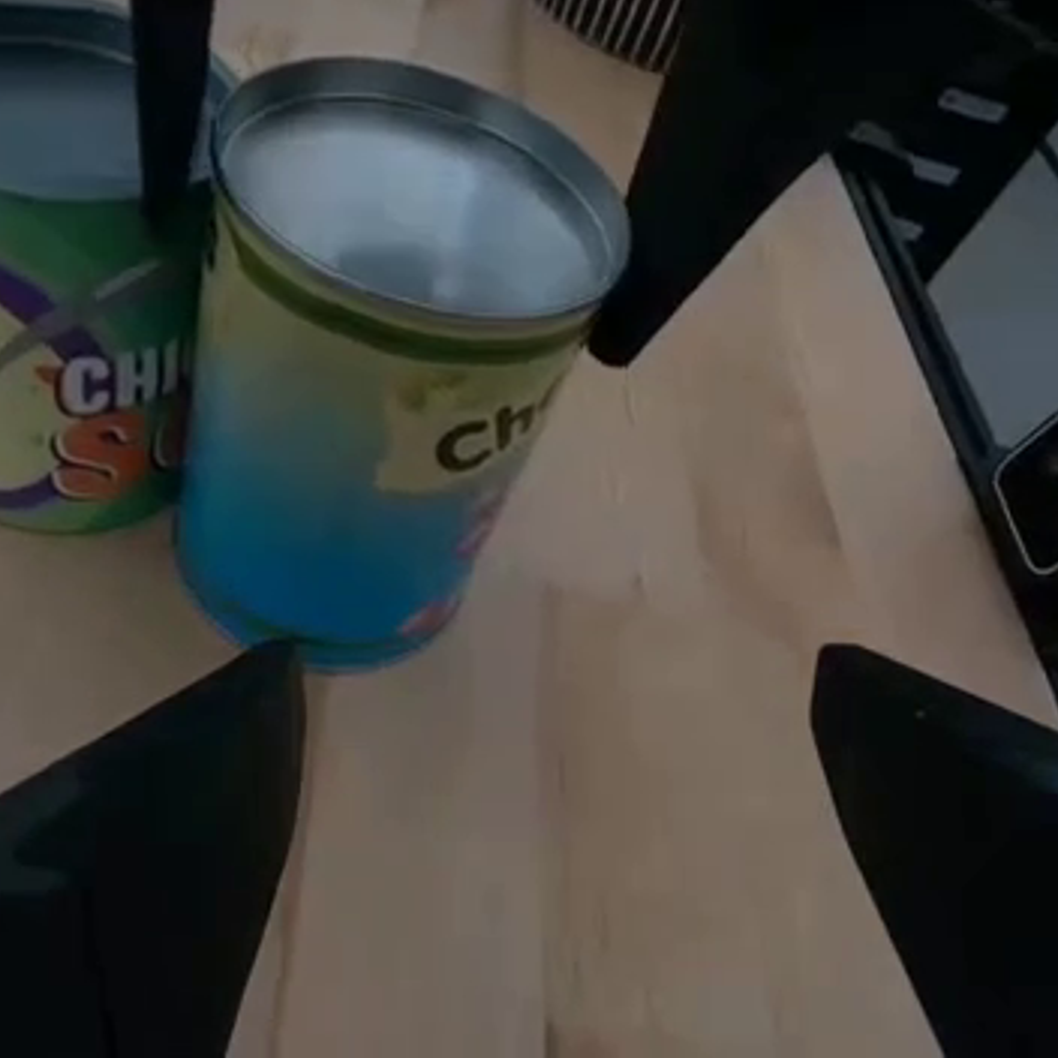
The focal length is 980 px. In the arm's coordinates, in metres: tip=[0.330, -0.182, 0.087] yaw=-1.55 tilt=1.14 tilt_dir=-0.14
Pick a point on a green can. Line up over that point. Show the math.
Green can: at (16, 308)
Going straight down, the gripper lands at: (378, 973)
Error right in the picture ≈ -0.085 m
Error up in the picture ≈ 0.077 m
Picture right, in the arm's axes = (cos(yaw), sin(yaw)) = (cos(-1.55), sin(-1.55)) = (0.021, -1.000)
Picture up, in the arm's axes = (-sin(yaw), cos(yaw)) = (1.000, 0.021)
Move = error right × picture right + error up × picture up = -0.085 × (0.021, -1.000) + 0.077 × (1.000, 0.021) = (0.075, 0.087) m
New position = tip + move = (0.330, -0.182) + (0.075, 0.087) = (0.405, -0.095) m
Length of the move = √(0.075² + 0.087²) = 0.115 m
Lined up before the move (within 0.02 m)? 0.115 ≥ 0.02, so no
